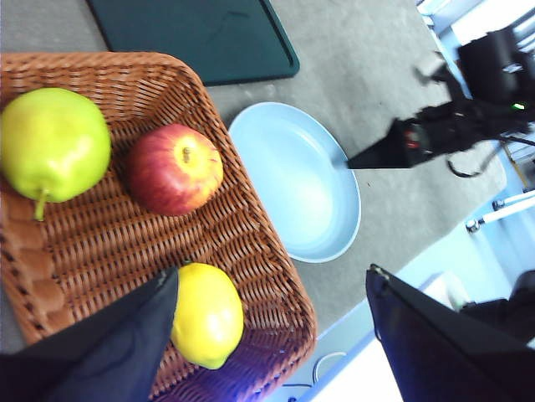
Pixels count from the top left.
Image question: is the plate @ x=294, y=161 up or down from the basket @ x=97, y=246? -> up
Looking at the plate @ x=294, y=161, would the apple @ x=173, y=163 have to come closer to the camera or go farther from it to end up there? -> farther
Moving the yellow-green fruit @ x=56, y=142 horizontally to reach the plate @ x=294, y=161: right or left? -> right
